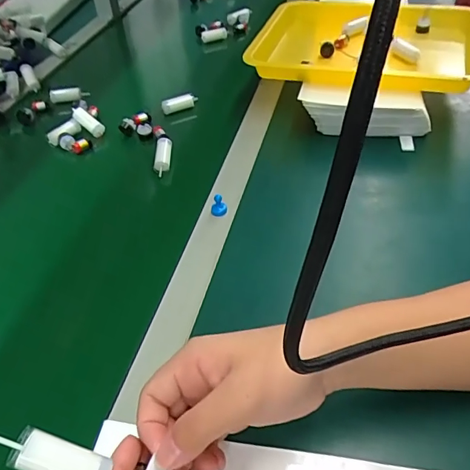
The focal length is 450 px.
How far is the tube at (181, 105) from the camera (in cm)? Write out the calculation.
Opposite edges: (162, 109), (197, 97)
Actual size ≈ 6.1 cm
Apparent size = sqrt((197 - 162)^2 + (109 - 97)^2) = 37 px
Distance = focal length * actual size / apparent size = 450 * 6.1 / 37 = 74.2 cm
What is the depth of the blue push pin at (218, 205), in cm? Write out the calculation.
Opposite edges: (219, 194), (219, 217)
Actual size ≈ 2.7 cm
Apparent size = 217 - 194 = 23 px
Distance = focal length * actual size / apparent size = 450 * 2.7 / 23 = 52.8 cm
